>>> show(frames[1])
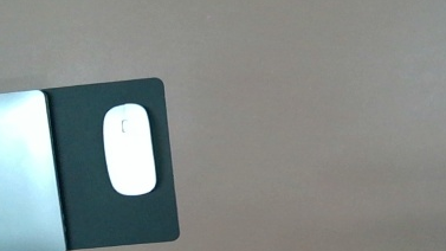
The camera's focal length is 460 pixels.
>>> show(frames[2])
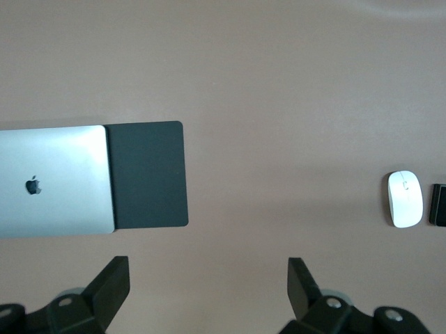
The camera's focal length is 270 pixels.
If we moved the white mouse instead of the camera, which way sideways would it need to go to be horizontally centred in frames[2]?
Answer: left
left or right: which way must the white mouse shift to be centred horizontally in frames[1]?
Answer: right
